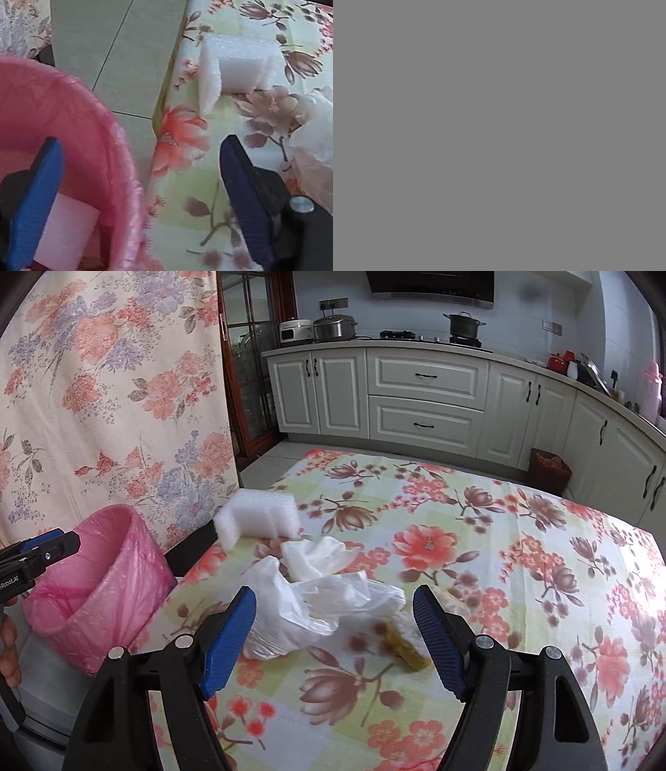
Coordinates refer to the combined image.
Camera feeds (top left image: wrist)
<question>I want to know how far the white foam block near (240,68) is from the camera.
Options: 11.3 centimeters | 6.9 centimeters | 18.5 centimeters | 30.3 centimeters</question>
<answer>30.3 centimeters</answer>
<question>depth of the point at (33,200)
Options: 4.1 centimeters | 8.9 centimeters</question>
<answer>8.9 centimeters</answer>
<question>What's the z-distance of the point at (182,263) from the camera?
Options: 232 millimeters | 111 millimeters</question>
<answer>232 millimeters</answer>
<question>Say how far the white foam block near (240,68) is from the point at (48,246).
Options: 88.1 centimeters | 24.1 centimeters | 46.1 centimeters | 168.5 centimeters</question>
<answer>24.1 centimeters</answer>
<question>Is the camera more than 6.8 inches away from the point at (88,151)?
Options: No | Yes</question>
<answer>Yes</answer>
